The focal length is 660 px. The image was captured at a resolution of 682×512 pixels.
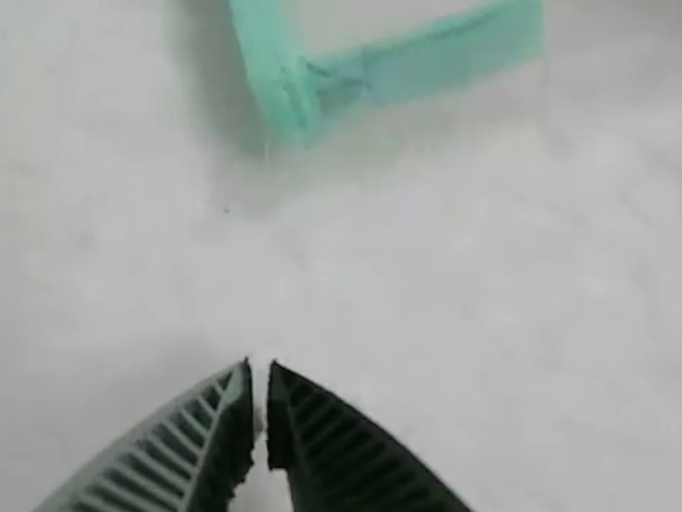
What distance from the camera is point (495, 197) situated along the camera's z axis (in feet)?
0.482

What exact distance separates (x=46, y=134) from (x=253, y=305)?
6.5 cm

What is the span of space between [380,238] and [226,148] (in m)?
0.041

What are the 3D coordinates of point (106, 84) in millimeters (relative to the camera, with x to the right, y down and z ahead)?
(-56, -41, 154)

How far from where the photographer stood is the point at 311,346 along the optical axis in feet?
0.472

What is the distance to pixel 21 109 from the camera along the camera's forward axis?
0.155 meters

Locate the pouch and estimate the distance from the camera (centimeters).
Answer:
(261, 33), 14.3 centimeters

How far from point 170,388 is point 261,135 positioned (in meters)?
0.060

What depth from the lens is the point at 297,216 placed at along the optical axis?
0.487 ft

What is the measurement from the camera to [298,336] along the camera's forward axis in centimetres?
14.4

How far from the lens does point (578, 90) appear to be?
14.9 centimetres

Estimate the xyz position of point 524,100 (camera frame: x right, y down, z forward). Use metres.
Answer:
(0.040, -0.034, 0.149)

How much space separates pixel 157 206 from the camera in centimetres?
14.9

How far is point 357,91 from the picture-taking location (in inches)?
5.73

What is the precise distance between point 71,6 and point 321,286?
93 millimetres
